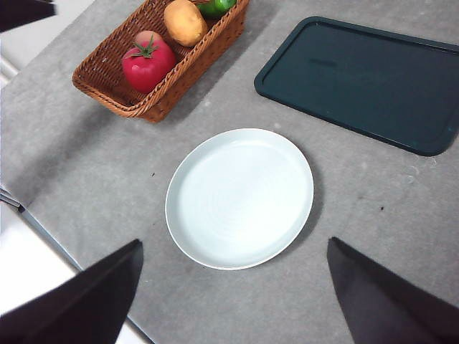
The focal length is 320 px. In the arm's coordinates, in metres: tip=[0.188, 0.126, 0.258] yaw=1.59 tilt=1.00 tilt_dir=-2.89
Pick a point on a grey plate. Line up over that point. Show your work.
Grey plate: pixel (241, 197)
Spot straight below the gripper: (314, 333)
Offset right in the picture ≈ -0.068 m
Offset up in the picture ≈ 0.151 m
Picture right, in the arm's axes = (cos(yaw), sin(yaw)) = (cos(1.59), sin(1.59)) = (-0.019, 1.000)
Picture up, in the arm's axes = (-sin(yaw), cos(yaw)) = (-1.000, -0.019)
Move = offset right × picture right + offset up × picture up = -0.068 × (-0.019, 1.000) + 0.151 × (-1.000, -0.019) = (-0.150, -0.071) m
Goal = tip + move = (0.188, 0.126) + (-0.150, -0.071) = (0.038, 0.055) m
Length of the move = √((-0.150)² + (-0.071)²) = 0.166 m
Lined up before moving (within 0.02 m)? 0.166 ≥ 0.02, so no
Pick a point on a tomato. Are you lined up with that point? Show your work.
Tomato: pixel (148, 61)
Spot straight below the gripper: (314, 333)
Offset right in the picture ≈ -0.184 m
Offset up in the picture ≈ 0.353 m
Picture right, in the arm's axes = (cos(yaw), sin(yaw)) = (cos(1.59), sin(1.59)) = (-0.019, 1.000)
Picture up, in the arm's axes = (-sin(yaw), cos(yaw)) = (-1.000, -0.019)
Move = offset right × picture right + offset up × picture up = -0.184 × (-0.019, 1.000) + 0.353 × (-1.000, -0.019) = (-0.350, -0.191) m
Goal = tip + move = (0.188, 0.126) + (-0.350, -0.191) = (-0.162, -0.065) m
Length of the move = √((-0.350)² + (-0.191)²) = 0.399 m
Lined up (within 0.02 m)? 0.399 ≥ 0.02, so no
